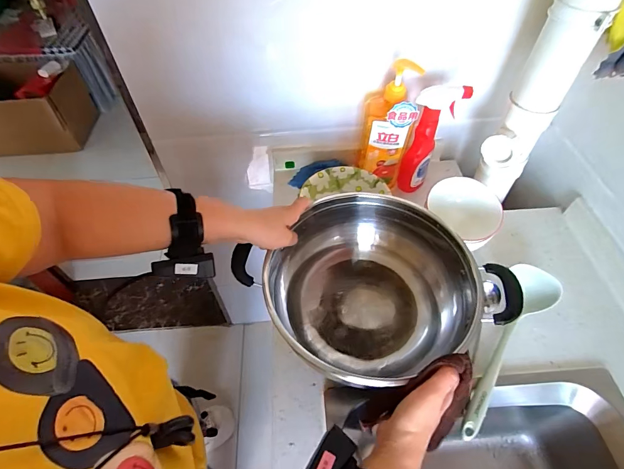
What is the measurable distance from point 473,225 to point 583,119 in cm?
33.4

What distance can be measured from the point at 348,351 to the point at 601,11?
1.817ft

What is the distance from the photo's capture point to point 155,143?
749 millimetres

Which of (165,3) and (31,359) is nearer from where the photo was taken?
(31,359)

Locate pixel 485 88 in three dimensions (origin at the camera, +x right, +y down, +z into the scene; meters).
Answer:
(0.354, -0.297, 0.731)

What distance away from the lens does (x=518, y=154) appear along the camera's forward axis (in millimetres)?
634

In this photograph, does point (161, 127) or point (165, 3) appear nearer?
point (165, 3)

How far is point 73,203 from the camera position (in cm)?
33.5

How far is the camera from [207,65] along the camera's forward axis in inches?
26.03

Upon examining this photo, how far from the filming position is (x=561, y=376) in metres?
0.533

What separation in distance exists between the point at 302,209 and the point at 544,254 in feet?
1.582

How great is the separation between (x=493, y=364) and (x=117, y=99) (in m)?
2.669

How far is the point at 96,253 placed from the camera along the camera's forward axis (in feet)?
1.230

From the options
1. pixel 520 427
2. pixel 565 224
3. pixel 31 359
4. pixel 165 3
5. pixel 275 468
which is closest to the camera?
pixel 31 359

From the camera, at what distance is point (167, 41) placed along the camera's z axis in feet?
2.022

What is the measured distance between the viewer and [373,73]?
714 mm

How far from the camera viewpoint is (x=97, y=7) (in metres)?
0.566

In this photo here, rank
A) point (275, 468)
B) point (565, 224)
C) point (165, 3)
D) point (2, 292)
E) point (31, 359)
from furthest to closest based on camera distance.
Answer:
1. point (565, 224)
2. point (165, 3)
3. point (275, 468)
4. point (2, 292)
5. point (31, 359)

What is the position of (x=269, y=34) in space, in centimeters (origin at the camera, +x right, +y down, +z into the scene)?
(-7.4, -35.0, 62.9)

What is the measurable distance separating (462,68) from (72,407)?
791 millimetres

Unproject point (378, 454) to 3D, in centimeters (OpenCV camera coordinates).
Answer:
(6.4, 21.1, 34.3)

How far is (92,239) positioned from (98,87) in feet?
7.919

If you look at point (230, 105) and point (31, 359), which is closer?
point (31, 359)
